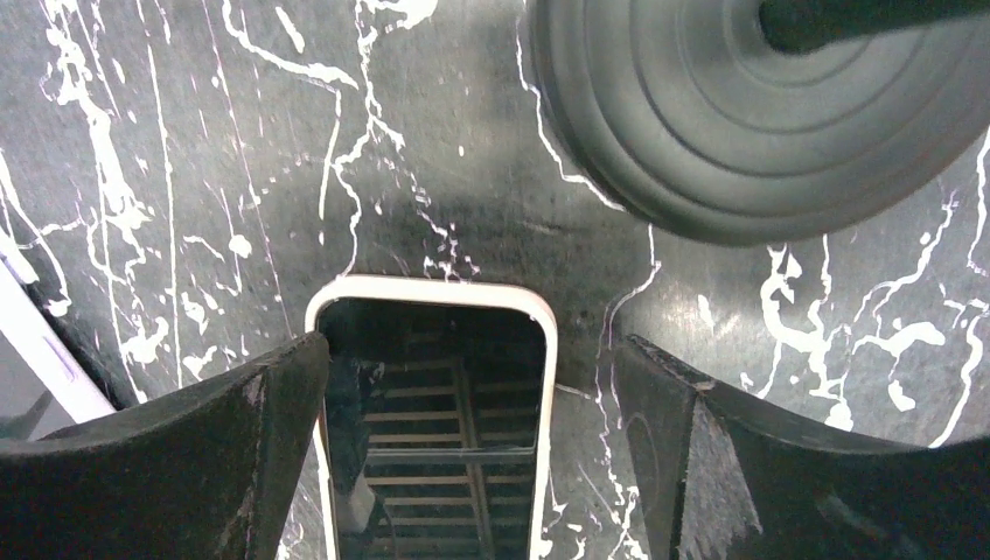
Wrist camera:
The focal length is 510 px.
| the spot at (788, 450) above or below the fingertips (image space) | below |
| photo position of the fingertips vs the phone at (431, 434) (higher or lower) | higher |
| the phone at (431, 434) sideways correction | 1.3 centimetres left |
